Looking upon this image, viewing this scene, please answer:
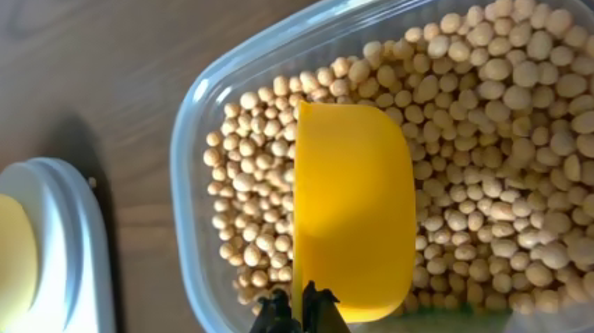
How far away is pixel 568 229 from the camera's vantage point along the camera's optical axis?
0.127 metres

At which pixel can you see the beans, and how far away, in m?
[513,133], 0.137 m

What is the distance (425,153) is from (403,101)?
0.065ft

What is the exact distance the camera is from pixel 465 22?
0.463ft

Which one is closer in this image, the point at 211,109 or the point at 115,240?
the point at 211,109

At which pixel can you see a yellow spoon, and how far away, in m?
(353,209), 0.113 m

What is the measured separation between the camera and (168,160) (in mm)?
296

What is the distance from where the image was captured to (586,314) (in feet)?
0.376

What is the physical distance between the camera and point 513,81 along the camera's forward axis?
135 mm

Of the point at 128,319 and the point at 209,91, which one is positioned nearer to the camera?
the point at 209,91

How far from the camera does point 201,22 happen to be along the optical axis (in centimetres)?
28.6

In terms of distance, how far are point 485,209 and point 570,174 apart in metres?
0.030

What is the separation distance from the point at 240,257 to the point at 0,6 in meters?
0.445

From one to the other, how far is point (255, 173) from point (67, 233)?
186 mm

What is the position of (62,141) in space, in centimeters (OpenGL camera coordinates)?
(-19.7, 2.1, -37.3)

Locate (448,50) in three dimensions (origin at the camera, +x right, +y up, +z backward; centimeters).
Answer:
(4.8, 3.7, -14.4)

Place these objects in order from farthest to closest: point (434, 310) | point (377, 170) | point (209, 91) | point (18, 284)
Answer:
point (18, 284), point (209, 91), point (434, 310), point (377, 170)

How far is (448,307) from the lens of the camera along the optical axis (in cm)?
15.1

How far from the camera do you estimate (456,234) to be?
0.153 metres
